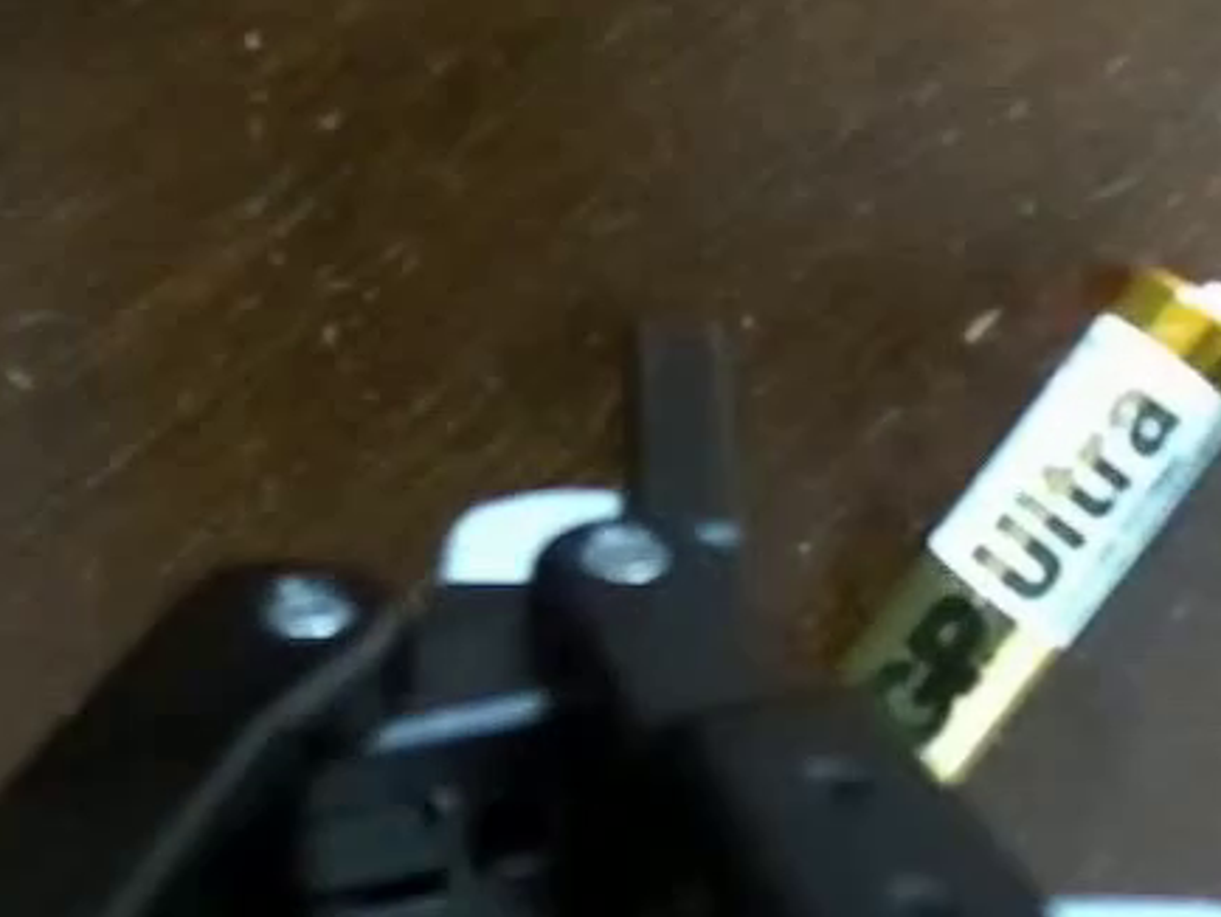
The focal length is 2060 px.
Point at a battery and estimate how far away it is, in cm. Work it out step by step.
Location: (1149, 398)
Endpoints: (989, 460), (1130, 567)
Span in pixels = √((1130 − 989)² + (567 − 460)²) = 177 px
Actual span ≈ 1.5 cm
Depth = focal length × actual span / span in pixels = 2060 × 1.5 / 177 = 17.5 cm
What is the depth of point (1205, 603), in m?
0.188
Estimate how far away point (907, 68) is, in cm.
17.7
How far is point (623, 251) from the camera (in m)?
0.175
